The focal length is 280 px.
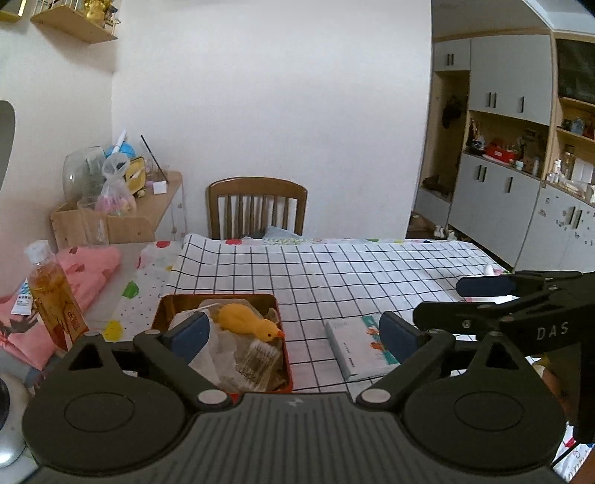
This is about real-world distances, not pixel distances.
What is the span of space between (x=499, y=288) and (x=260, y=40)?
1302 millimetres

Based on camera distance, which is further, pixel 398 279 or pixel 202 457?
pixel 398 279

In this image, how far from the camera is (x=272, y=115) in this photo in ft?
3.863

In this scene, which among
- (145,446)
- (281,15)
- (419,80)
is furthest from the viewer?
(419,80)

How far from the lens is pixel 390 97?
4.079 feet

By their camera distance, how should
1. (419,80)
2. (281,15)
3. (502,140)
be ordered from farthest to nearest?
1. (502,140)
2. (419,80)
3. (281,15)

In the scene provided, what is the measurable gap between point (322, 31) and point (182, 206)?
106.7 cm

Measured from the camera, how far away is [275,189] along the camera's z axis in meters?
1.223

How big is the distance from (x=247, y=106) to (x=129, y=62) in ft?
2.046

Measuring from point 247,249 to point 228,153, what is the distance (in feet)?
2.357

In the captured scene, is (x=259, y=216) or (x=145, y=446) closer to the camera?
(x=145, y=446)

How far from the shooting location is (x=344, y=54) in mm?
1098

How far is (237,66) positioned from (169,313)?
1.109m

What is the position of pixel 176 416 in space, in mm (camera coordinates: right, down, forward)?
(-25, 36, 48)

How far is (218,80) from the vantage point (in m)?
1.046

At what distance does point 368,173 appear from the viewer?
1.416 meters

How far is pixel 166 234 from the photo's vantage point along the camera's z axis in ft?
2.858

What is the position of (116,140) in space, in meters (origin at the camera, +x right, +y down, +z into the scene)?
(-0.828, -0.499, 1.028)

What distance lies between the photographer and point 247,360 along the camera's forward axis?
0.322m

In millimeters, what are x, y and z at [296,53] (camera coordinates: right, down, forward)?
(6, -895, 1059)

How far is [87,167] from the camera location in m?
0.621

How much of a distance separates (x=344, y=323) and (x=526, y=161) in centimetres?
252.6
